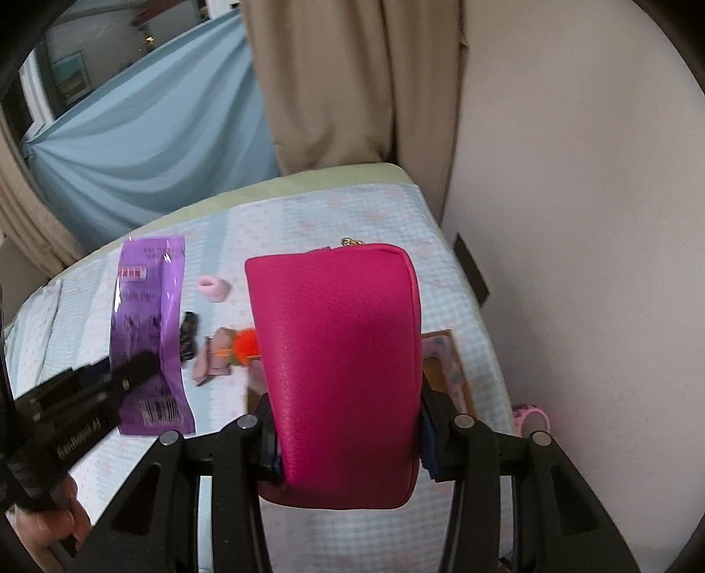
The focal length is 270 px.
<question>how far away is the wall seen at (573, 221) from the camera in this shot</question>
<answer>Around 14.0 inches.</answer>
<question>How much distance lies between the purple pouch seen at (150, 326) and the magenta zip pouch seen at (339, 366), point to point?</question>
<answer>Around 6.8 inches.</answer>
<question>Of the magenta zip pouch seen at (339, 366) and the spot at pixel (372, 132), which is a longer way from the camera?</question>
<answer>The spot at pixel (372, 132).</answer>
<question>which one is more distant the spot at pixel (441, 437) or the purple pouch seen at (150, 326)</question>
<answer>The purple pouch seen at (150, 326).</answer>
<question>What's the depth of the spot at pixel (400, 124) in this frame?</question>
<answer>Around 27.5 inches.</answer>
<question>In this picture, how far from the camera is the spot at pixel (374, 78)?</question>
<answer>Around 22.1 inches.</answer>
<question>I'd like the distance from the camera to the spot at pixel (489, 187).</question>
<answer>Around 24.3 inches.</answer>
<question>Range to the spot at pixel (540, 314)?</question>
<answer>Around 20.0 inches.</answer>
